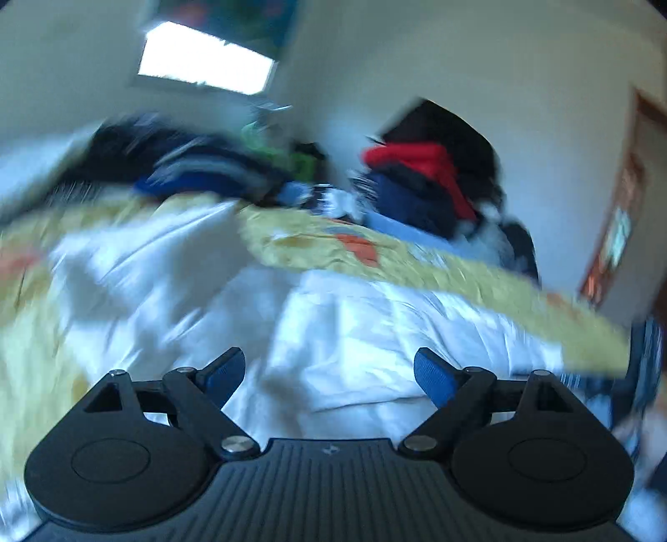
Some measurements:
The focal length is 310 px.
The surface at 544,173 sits 168.3 cm from the camera.
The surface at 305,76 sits 234.4 cm from the camera.
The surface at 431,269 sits 60.6 cm from the camera.
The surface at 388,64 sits 212.1 cm from the camera.
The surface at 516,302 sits 58.4 cm from the camera.
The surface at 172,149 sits 64.5 cm from the camera.
